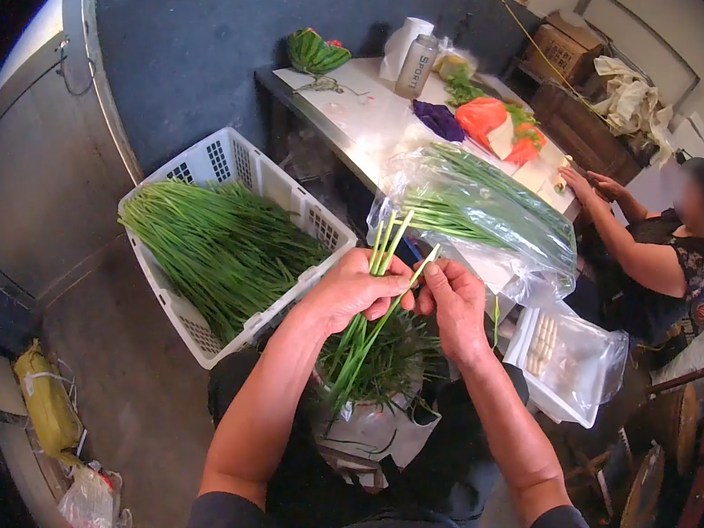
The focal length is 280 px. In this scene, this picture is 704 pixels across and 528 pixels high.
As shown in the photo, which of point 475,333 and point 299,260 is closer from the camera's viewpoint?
point 475,333

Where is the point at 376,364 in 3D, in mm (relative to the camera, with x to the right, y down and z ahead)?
(51, 219, 583)

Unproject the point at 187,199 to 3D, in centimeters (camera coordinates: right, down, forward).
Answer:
(-35.2, -13.9, 51.1)

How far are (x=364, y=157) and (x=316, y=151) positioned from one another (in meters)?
0.43

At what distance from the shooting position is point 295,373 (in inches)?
10.93

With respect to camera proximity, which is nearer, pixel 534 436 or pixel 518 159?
pixel 534 436

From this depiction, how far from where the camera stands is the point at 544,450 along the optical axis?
23.0 cm

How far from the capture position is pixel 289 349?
0.885 feet

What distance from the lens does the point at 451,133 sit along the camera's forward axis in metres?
0.59

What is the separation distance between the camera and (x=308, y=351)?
0.28m

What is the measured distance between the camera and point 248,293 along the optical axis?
0.51 m

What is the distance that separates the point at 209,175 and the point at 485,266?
67.1 cm

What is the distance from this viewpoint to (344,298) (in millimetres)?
274

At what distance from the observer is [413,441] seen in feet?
2.38

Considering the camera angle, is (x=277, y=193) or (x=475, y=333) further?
(x=277, y=193)

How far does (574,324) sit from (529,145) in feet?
1.69

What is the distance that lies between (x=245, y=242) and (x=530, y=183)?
0.69 metres

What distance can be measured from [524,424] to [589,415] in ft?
1.65

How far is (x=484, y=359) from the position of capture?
0.27 m

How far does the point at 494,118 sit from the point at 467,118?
0.08 m

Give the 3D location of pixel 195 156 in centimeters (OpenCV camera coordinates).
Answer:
(-38.7, -26.3, 57.2)
